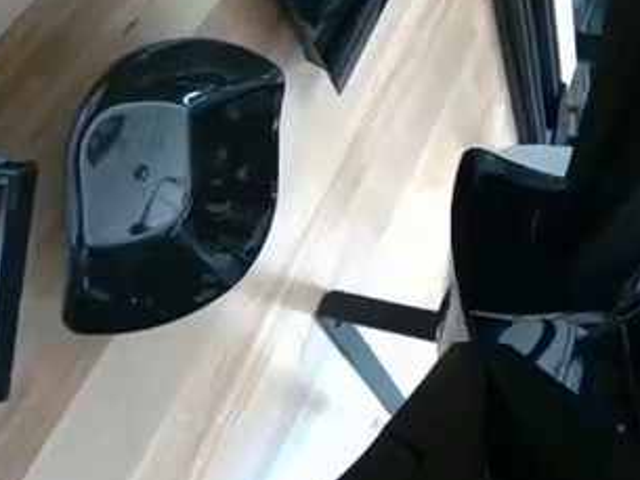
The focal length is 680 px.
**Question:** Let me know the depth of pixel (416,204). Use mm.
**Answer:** 422 mm

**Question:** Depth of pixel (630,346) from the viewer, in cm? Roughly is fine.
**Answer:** 15 cm

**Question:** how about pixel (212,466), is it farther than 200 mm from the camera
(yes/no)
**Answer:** yes

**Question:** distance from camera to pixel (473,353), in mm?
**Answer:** 98 mm

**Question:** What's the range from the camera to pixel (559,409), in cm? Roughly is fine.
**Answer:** 8 cm

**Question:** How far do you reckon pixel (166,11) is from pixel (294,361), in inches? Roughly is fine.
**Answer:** 7 in

